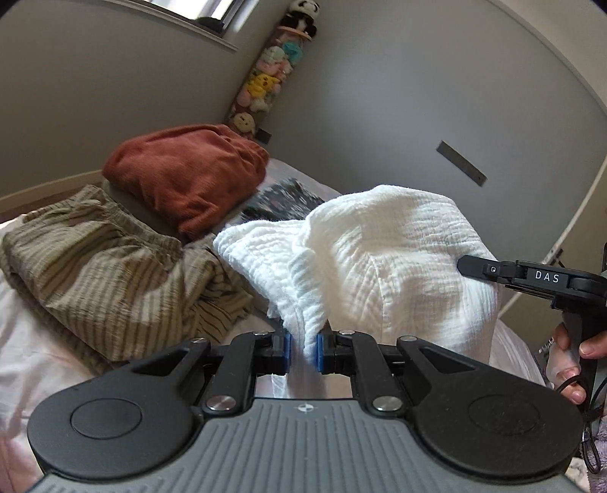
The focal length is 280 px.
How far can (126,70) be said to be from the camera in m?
0.90

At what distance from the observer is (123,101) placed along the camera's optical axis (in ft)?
3.35

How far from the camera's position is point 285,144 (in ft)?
6.62

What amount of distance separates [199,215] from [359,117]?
174.3 cm

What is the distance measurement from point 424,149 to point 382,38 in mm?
880

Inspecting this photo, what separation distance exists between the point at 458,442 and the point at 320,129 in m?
2.08

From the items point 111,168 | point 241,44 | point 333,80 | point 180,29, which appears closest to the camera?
point 111,168

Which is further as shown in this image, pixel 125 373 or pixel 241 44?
pixel 241 44

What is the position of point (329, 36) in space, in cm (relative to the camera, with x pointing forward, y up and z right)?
(161.4, 158.1, 18.1)

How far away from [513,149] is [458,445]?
88.76 inches

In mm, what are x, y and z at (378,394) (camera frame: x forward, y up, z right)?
(63, -35, 18)

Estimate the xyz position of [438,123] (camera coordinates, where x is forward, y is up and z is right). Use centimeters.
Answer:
(166.9, 91.2, 93.1)

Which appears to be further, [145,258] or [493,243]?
[493,243]

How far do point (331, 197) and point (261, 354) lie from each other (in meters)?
1.15

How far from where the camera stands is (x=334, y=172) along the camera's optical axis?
1983 mm

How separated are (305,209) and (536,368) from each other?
1.43 meters

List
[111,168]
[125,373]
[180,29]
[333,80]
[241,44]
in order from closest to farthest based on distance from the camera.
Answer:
[125,373]
[111,168]
[180,29]
[241,44]
[333,80]

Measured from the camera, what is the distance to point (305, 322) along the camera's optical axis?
5.08 inches

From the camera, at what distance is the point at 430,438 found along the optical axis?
0.04 m

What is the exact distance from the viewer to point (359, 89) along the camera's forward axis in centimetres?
172.5

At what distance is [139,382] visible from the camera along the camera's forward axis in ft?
0.20

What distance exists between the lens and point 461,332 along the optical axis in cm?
18.1

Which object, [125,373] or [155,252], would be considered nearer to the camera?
[125,373]
